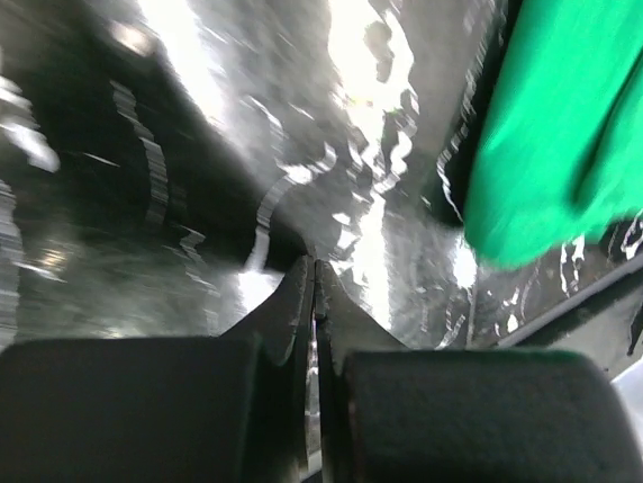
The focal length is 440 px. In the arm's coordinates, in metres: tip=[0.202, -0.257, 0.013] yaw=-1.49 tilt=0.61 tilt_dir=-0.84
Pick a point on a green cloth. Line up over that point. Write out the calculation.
Green cloth: pixel (578, 153)
Where the gripper would land: (307, 265)
Gap right in the image ~ 0.128 m
Gap up in the image ~ 0.023 m
Image right, in the arm's axes = (cos(yaw), sin(yaw)) = (cos(-1.49), sin(-1.49)) = (0.081, -0.997)
Image up, in the arm's axes = (-sin(yaw), cos(yaw)) = (0.997, 0.081)
Move = gap right * image right + gap up * image up = 0.128 * (0.081, -0.997) + 0.023 * (0.997, 0.081) = (0.033, -0.126) m
New position = tip + move = (0.202, -0.257) + (0.033, -0.126) = (0.235, -0.383) m
Length of the move = sqrt(0.033**2 + (-0.126)**2) = 0.130 m
Lined up to begin with (within 0.02 m)? 0.130 >= 0.02, so no
